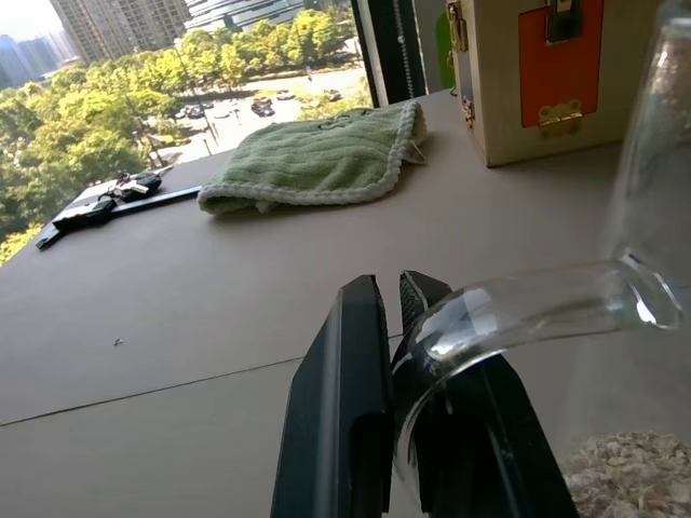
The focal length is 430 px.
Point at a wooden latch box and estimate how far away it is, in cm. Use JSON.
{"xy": [551, 69], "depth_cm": 28.6}
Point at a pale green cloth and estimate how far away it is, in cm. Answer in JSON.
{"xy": [343, 159], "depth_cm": 37.7}
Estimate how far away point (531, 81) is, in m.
0.293
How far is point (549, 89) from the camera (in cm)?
29.5
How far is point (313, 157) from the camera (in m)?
0.390
